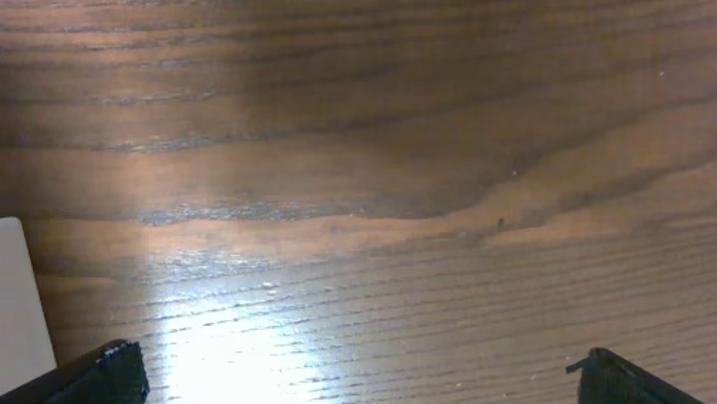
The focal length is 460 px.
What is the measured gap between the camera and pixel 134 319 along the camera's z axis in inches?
6.66

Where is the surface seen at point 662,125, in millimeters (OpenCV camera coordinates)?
(121, -30, 183)

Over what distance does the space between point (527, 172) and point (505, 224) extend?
0.021 meters

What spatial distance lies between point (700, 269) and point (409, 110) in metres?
0.139

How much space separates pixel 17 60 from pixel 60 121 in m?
0.025

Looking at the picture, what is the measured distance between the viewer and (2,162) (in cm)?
16.1

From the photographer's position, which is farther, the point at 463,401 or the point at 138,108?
the point at 463,401

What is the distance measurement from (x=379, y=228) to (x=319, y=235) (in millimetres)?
23

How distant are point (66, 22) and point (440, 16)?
0.434 feet

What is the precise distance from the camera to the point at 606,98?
180 millimetres

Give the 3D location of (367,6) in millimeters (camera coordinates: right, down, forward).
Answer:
(3, -71, 169)

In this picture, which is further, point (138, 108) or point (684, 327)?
point (684, 327)

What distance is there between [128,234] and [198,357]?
53mm

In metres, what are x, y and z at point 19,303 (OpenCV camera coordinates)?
(-0.122, 0.037, 0.163)

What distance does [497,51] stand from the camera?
175 mm

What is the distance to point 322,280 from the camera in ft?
0.574

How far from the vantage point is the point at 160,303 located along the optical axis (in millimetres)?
170

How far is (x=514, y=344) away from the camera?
0.184m

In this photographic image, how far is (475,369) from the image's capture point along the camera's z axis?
0.184m

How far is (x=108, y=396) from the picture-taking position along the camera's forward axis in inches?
3.35

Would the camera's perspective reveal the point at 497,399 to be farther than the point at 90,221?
Yes
